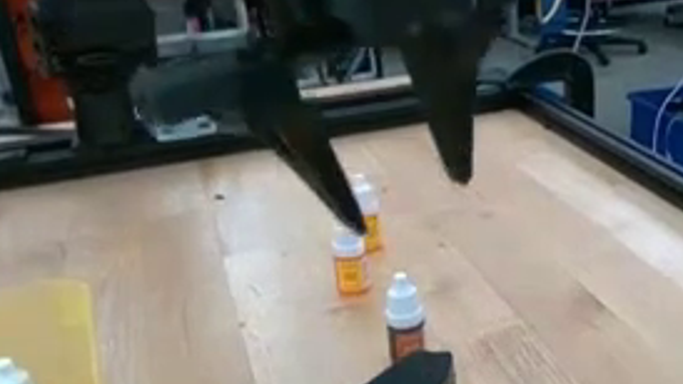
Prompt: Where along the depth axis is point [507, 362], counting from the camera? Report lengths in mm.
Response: 385

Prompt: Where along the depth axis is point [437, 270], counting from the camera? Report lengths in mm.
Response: 488

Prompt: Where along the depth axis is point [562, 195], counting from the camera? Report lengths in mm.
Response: 575

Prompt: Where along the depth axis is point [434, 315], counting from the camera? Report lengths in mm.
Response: 437

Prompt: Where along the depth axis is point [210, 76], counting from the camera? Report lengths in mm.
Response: 311

